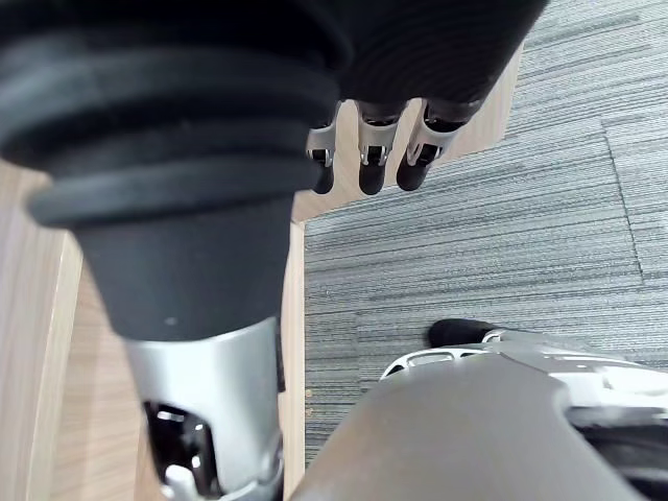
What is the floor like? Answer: The floor is grey with a streaky, carpet-like pattern.
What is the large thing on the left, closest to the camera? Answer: A black and silver mechanical part
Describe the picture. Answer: A close-up, partly blurred view shows black and silver mechanical parts above a light wood surface and a grey streaked floor.
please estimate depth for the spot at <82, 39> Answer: about 36 millimetres
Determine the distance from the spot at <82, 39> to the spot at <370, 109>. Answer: about 105 millimetres
